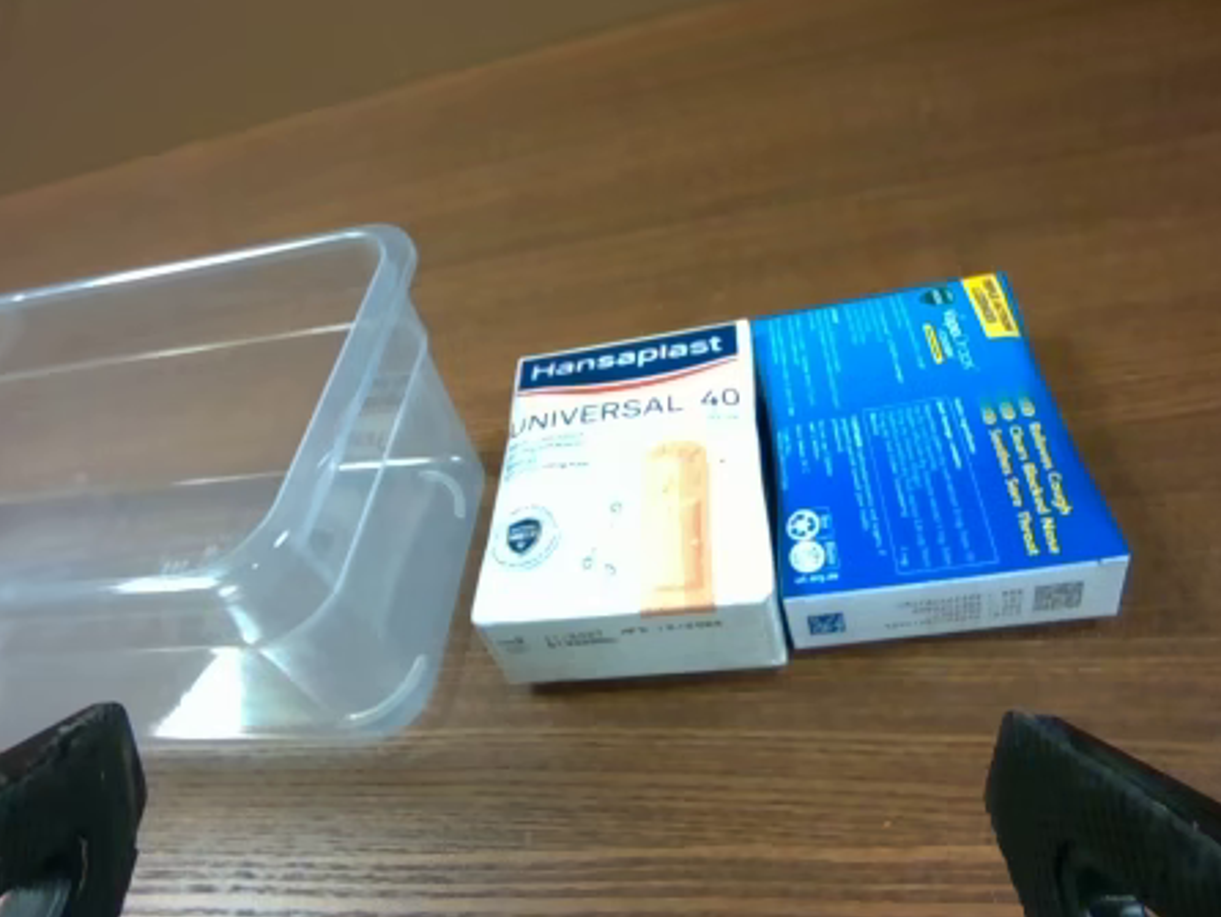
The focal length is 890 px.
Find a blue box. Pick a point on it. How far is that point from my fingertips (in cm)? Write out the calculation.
Where the fingertips would meet: pixel (586, 753), depth ~ 9.5 cm
Blue box: pixel (945, 535), depth ~ 22.1 cm
Forward = object depth - fingertip depth = 22.1 - 9.5 = 12.6 cm
Right of the fingertips ~ 8.9 cm
Down from the fingertips ~ -0.8 cm
Straight-line distance = sqrt(forward**2 + right**2 + down**2) = sqrt(12.6**2 + 8.9**2 + (-0.8)**2) = 15.4 cm
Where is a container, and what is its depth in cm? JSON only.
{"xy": [99, 488], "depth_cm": 38.3}
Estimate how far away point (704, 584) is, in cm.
22.2
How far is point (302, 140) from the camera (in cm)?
59.3
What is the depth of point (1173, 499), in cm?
24.3
